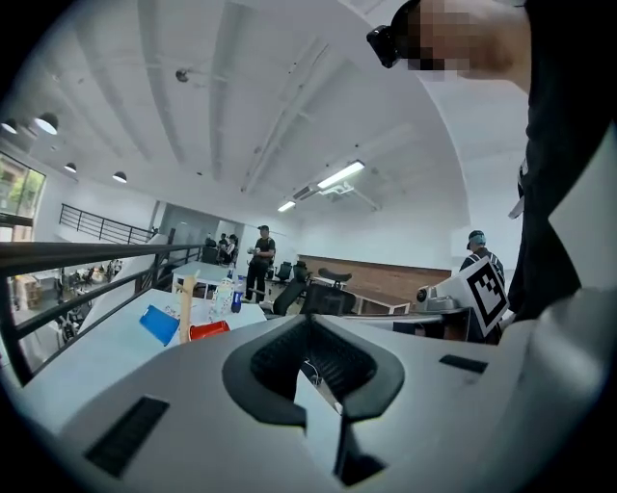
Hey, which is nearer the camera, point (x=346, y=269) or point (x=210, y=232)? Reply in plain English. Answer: Going with point (x=346, y=269).
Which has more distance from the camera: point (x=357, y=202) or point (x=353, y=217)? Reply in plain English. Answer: Point (x=353, y=217) is further away.
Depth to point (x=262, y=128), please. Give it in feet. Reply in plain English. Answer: The depth is 8.5 ft.
